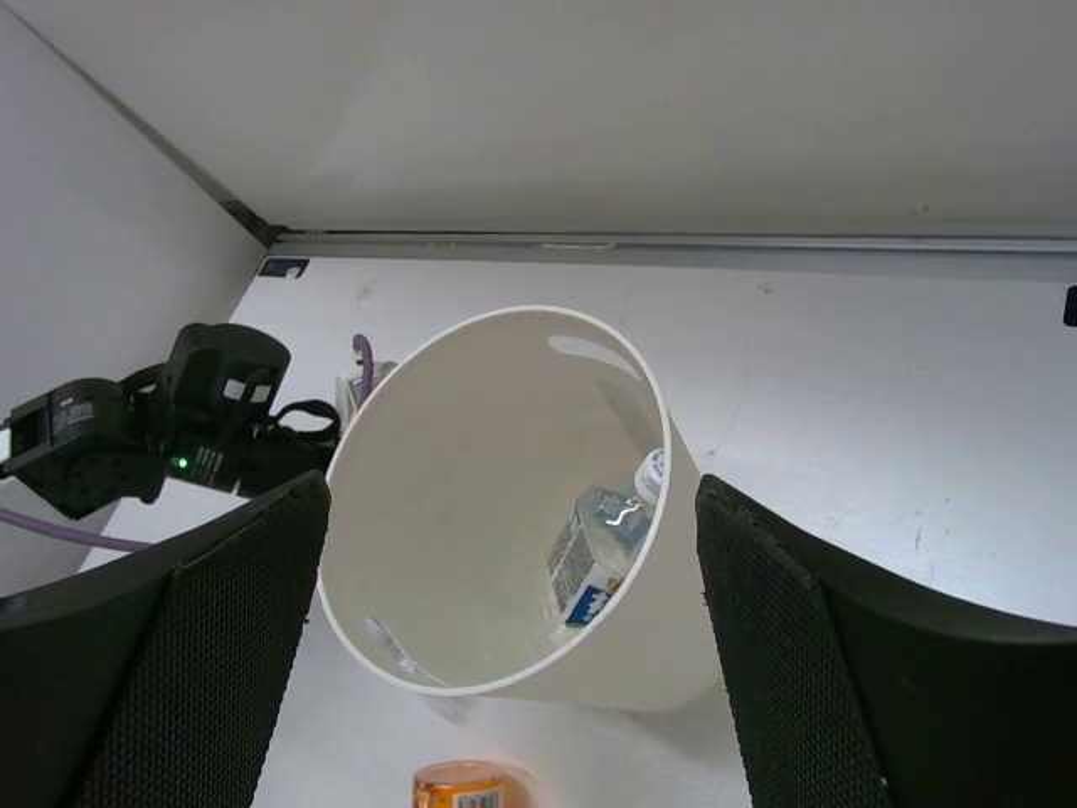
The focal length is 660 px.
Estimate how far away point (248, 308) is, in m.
0.970
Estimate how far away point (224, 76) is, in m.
0.718
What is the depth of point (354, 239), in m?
0.933
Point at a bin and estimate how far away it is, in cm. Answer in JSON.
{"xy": [507, 317], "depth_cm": 35.2}
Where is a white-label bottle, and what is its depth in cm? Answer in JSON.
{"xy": [588, 564], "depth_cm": 37.7}
